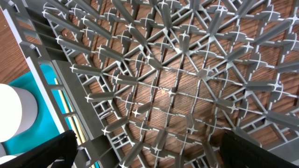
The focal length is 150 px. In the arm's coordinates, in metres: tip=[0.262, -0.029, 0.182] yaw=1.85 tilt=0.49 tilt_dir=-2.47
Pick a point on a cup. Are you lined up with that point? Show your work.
Cup: pixel (9, 112)
Where the gripper would land: (168, 107)
Error right in the picture ≈ -0.315 m
Error up in the picture ≈ -0.020 m
Picture right, in the arm's axes = (cos(yaw), sin(yaw)) = (cos(1.85), sin(1.85)) = (-0.276, 0.961)
Picture up, in the arm's axes = (-sin(yaw), cos(yaw)) = (-0.961, -0.276)
Move = error right · picture right + error up · picture up = -0.315 · (-0.276, 0.961) + (-0.020) · (-0.961, -0.276) = (0.106, -0.297) m
Goal = tip + move = (0.262, -0.029) + (0.106, -0.297) = (0.368, -0.326) m
Length of the move = √(0.106² + (-0.297)²) = 0.315 m
Lined up (within 0.02 m)? 0.315 ≥ 0.02, so no
